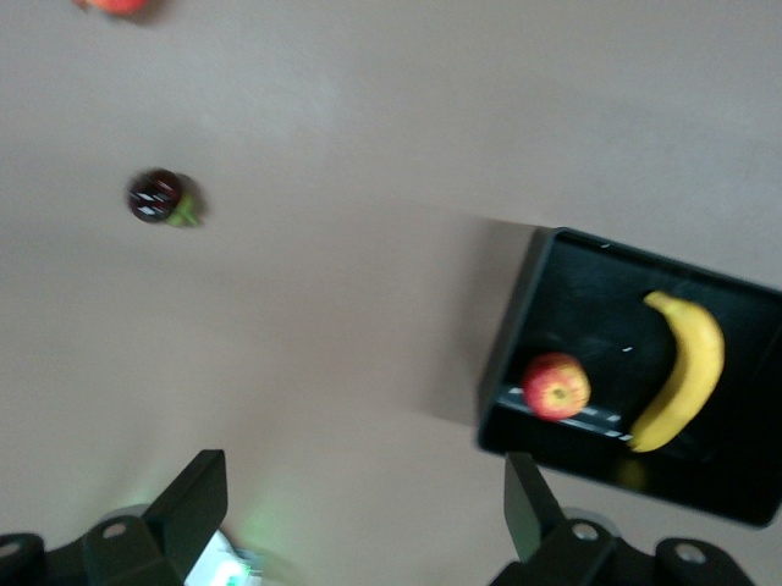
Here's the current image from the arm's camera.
- Quick check: the apple located at (555, 383) wider than 3 cm? Answer yes or no.
- yes
- How far away from the viewer does the banana sit?
- 50.9 cm
- Using depth, how far is the banana located at (690, 383) from the apple located at (555, 383)?
- 15.2 cm
- Quick one: depth of the apple located at (555, 383)?
- 49.8 cm
